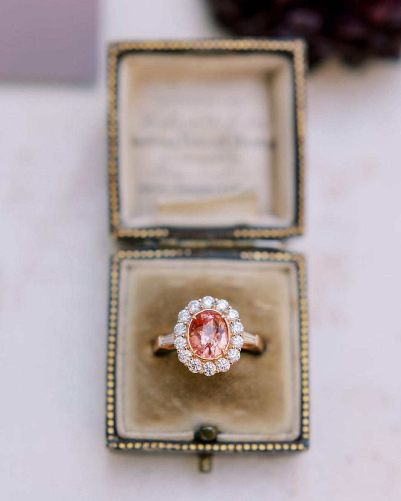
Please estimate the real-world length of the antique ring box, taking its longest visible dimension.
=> 0.089 meters
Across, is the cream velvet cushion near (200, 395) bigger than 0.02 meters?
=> Yes
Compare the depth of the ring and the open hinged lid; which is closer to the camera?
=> The ring
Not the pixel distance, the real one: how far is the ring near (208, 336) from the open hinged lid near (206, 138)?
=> 0.049 meters
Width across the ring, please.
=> 0.019 meters
